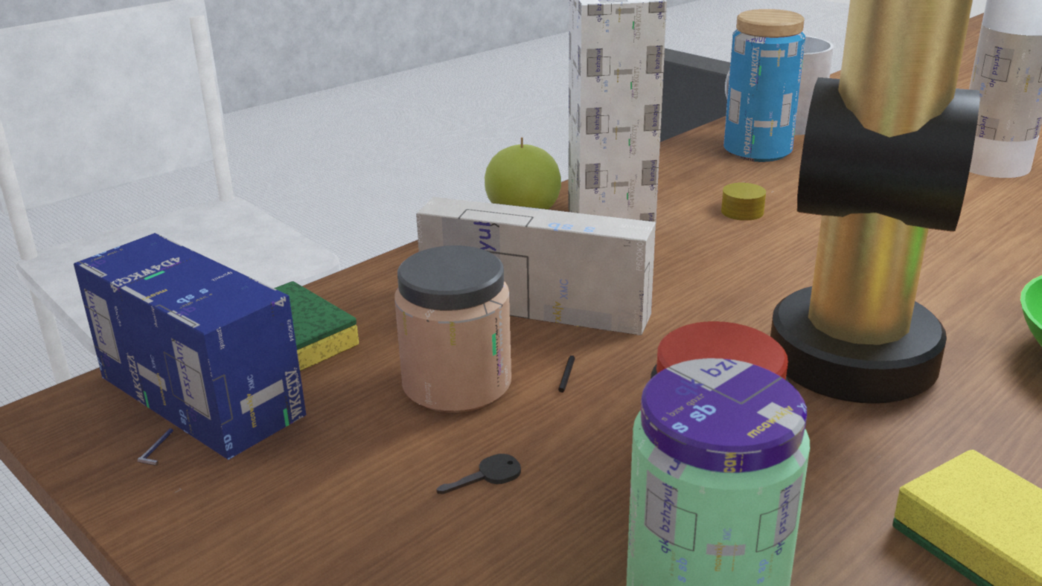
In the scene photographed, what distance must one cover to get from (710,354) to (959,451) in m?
0.213

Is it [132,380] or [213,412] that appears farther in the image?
[132,380]

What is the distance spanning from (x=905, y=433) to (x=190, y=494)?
466mm

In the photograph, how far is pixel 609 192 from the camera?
93.7cm

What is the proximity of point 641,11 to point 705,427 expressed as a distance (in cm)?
50.5

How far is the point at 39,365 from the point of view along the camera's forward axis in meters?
2.341

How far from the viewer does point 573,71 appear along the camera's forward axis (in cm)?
92.0

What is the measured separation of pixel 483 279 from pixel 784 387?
0.812 ft

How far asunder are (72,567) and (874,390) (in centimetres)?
152.5

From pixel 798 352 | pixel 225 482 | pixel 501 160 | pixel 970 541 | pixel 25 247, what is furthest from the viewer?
pixel 25 247

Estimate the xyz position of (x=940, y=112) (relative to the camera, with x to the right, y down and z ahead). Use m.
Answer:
(0.262, -0.113, 0.631)

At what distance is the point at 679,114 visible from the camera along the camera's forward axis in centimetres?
271.3

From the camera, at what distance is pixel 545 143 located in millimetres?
3592

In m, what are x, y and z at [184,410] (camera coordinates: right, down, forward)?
(-0.225, 0.078, 0.677)

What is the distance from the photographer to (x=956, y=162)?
0.623m

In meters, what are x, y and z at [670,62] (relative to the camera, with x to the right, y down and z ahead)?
(0.395, -0.610, 2.677)

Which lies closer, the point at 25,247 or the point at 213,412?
the point at 213,412

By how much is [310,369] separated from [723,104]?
2.036 metres

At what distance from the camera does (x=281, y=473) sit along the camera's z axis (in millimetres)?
650

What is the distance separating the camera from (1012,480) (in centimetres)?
58.5

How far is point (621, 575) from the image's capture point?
1.850 feet

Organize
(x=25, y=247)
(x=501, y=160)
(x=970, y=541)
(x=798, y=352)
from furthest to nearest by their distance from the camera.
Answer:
1. (x=25, y=247)
2. (x=501, y=160)
3. (x=798, y=352)
4. (x=970, y=541)

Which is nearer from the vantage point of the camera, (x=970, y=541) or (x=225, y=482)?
(x=970, y=541)
